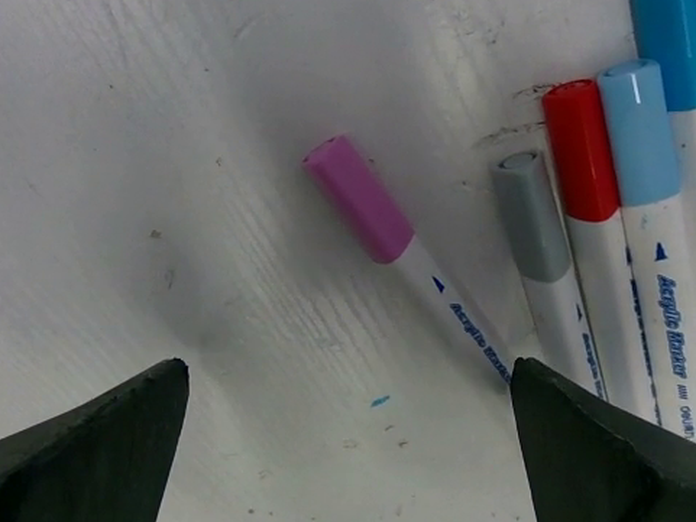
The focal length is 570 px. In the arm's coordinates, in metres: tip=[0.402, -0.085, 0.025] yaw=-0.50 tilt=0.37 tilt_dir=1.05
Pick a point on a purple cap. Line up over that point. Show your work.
Purple cap: pixel (337, 167)
Going straight down, the gripper lands at: (356, 351)
Gap right in the image ≈ -0.004 m
Gap up in the image ≈ 0.055 m
Image right, in the arm's axes = (cos(yaw), sin(yaw)) = (cos(-0.50), sin(-0.50)) = (0.878, -0.479)
Image up, in the arm's axes = (-sin(yaw), cos(yaw)) = (0.479, 0.878)
Move = gap right · image right + gap up · image up = -0.004 · (0.878, -0.479) + 0.055 · (0.479, 0.878) = (0.023, 0.050) m
Target = tip + move = (0.402, -0.085) + (0.023, 0.050) = (0.425, -0.035) m
Distance to move = √(0.023² + 0.050²) = 0.055 m
Lined up to begin with (within 0.02 m)? 0.055 ≥ 0.02, so no
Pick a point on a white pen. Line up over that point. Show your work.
White pen: pixel (630, 84)
Going straight down, the gripper lands at: (356, 351)
Gap right in the image ≈ 0.058 m
Gap up in the image ≈ 0.074 m
Image right, in the arm's axes = (cos(yaw), sin(yaw)) = (cos(-0.50), sin(-0.50)) = (0.878, -0.479)
Image up, in the arm's axes = (-sin(yaw), cos(yaw)) = (0.479, 0.878)
Move = gap right · image right + gap up · image up = 0.058 · (0.878, -0.479) + 0.074 · (0.479, 0.878) = (0.086, 0.037) m
Target = tip + move = (0.402, -0.085) + (0.086, 0.037) = (0.488, -0.048) m
Distance to move = √(0.086² + 0.037²) = 0.094 m
Lined up to begin with (within 0.02 m)? 0.094 ≥ 0.02, so no
